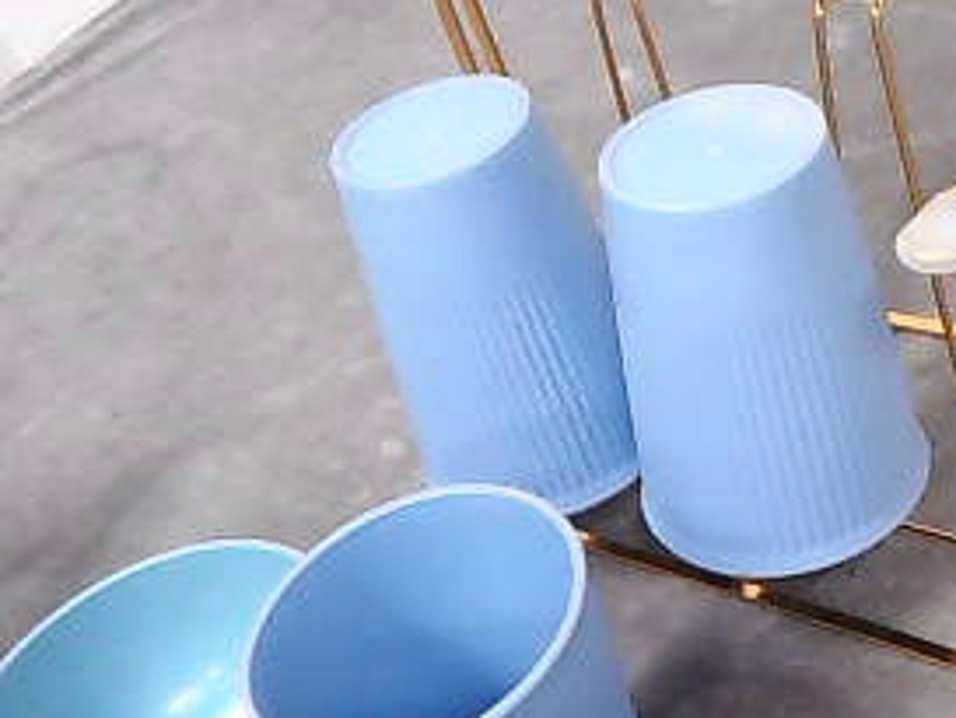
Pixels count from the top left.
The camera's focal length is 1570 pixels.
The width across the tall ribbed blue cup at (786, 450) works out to 6.5 cm.
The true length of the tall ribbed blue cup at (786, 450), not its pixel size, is 12.4 cm.
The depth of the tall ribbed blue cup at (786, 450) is 39.8 cm.
